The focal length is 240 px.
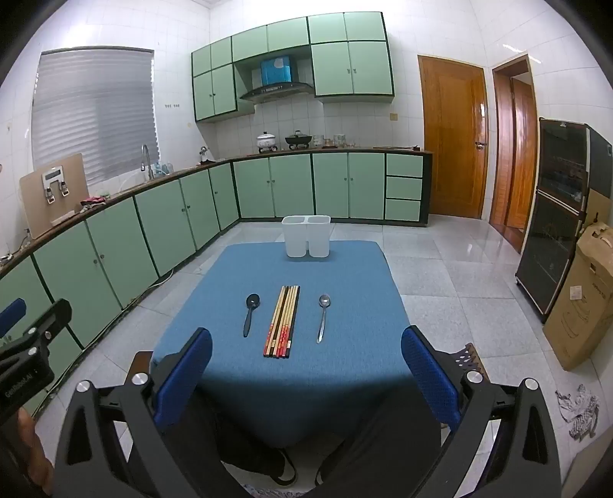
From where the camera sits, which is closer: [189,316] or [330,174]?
[189,316]

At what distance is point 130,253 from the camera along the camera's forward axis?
132.8cm

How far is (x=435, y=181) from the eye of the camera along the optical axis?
244.8 centimetres

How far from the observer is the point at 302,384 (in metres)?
0.38

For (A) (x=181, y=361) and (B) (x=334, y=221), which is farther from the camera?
(B) (x=334, y=221)

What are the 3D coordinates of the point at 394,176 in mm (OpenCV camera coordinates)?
(858, -826, 2091)

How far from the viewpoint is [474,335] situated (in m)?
0.97

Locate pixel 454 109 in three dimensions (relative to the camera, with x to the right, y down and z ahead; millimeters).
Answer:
(1737, -1785, 1933)

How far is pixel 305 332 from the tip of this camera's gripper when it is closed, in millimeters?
382

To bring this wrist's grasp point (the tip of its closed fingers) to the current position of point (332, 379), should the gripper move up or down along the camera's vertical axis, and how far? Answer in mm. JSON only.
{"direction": "down", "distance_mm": 177}

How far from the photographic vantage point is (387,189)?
217.3 cm

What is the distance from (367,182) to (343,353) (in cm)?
207.5

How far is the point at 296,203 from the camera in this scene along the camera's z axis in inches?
98.84

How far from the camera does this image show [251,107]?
2448mm

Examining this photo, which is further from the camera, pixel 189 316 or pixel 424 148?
pixel 424 148

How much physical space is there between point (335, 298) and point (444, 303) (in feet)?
3.29

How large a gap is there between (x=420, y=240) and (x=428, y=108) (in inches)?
63.78

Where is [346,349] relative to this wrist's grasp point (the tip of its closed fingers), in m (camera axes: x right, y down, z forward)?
(0.077, 0.139, 0.313)

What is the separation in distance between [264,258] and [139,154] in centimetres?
204.7

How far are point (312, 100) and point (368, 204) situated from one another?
146.3 cm

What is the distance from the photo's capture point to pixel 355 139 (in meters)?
2.47

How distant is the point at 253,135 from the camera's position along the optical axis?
2.73 m

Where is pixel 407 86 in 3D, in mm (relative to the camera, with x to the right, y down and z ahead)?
(1163, -2013, 1967)

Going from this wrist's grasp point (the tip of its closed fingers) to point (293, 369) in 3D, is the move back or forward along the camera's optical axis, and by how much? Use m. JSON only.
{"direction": "forward", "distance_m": 0.280}

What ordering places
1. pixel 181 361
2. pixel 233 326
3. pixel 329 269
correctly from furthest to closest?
1. pixel 329 269
2. pixel 233 326
3. pixel 181 361

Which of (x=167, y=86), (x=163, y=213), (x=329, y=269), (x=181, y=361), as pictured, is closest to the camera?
(x=181, y=361)

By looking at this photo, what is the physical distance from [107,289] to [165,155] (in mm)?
1650
